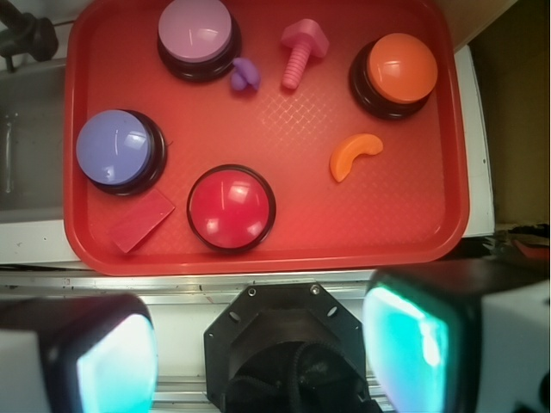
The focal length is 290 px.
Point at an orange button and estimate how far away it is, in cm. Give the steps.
Position in the image: (395, 71)
Endpoints: (376, 43), (427, 94)
Size in the image = √((427 − 376)² + (94 − 43)²) = 72 px
Real size ≈ 7.1 cm
Depth = focal length × real size / size in the image = 290 × 7.1 / 72 = 28.6 cm
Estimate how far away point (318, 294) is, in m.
0.269
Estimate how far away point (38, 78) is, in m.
0.296
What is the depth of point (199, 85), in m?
0.294
